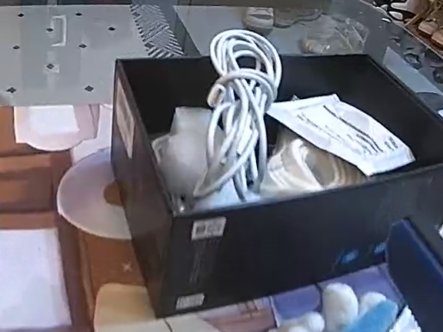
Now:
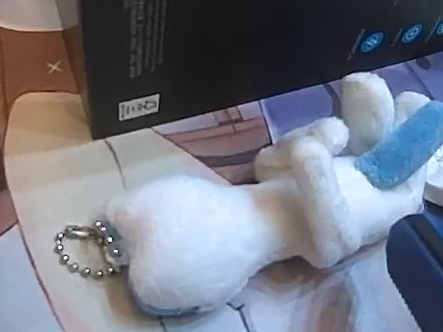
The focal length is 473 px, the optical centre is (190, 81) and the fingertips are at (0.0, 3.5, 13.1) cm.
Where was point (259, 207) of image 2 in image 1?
out of view
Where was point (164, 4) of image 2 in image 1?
[216, 246]
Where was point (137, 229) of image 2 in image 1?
out of view
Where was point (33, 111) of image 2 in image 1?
[113, 297]
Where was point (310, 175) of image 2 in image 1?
out of view
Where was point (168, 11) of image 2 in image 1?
[218, 249]
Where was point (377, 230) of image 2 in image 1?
out of view
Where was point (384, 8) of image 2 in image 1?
[359, 234]
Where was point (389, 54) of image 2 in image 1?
[363, 262]
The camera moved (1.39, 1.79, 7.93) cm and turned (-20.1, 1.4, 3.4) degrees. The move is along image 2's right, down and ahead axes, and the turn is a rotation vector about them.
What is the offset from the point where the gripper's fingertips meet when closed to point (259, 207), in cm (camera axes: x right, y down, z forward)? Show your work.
Same point in image 1: out of view, so can't triangulate
Estimated depth ≈ 11.5 cm
Right of the camera = (x - centre x) * depth / focal length = (259 - 190) * 11.5 / 473 = 1.7 cm
Down from the camera = (y - centre y) * depth / focal length = (207 - 81) * 11.5 / 473 = 3.1 cm
Offset = (right, down, depth) - fingertips = (1.7, 3.1, 11.5) - (0.0, 3.5, 13.1) = (1.7, -0.4, -1.6) cm
Between the fingers? yes
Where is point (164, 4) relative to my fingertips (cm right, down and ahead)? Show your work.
Same point in image 1: (216, 246)
Lens distortion: too large to triangulate
Estimated depth ≈ 11.3 cm
Right of the camera = (x - centre x) * depth / focal length = (164 - 190) * 11.3 / 473 = -0.6 cm
Down from the camera = (y - centre y) * depth / focal length = (4 - 81) * 11.3 / 473 = -1.8 cm
Offset = (right, down, depth) - fingertips = (-0.6, -1.8, 11.3) - (0.0, 3.5, 13.1) = (-0.6, -5.3, -1.8) cm
Between the fingers? no
